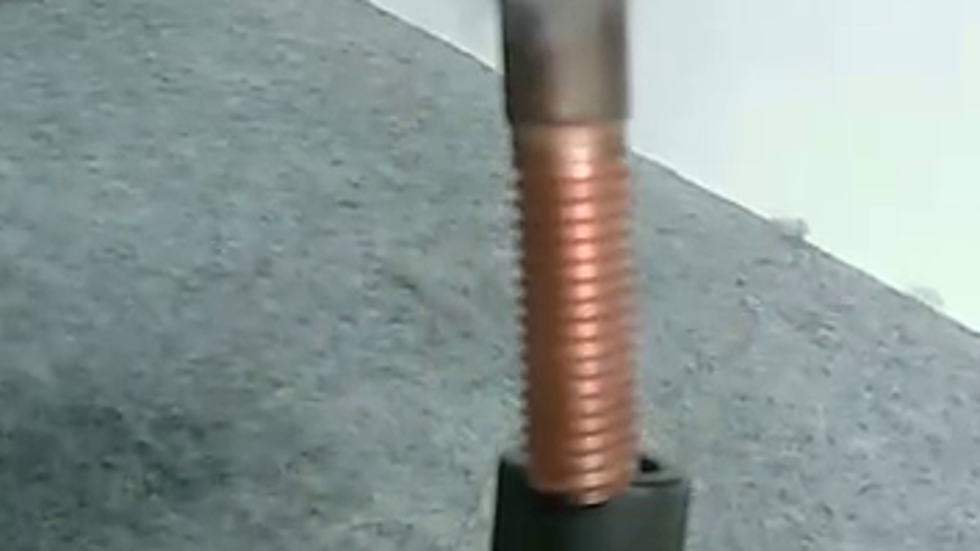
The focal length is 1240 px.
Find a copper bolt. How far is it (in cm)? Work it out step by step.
Position in the image: (593, 391)
Opposite edges: (521, 233), (629, 229)
Apparent size = √((629 - 521)² + (233 - 229)²) = 108 px
Actual size ≈ 1.0 cm
Distance from the camera = focal length × actual size / apparent size = 1240 × 1.0 / 108 = 11.5 cm
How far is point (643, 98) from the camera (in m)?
0.527
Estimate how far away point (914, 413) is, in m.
0.417
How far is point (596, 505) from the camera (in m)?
0.120
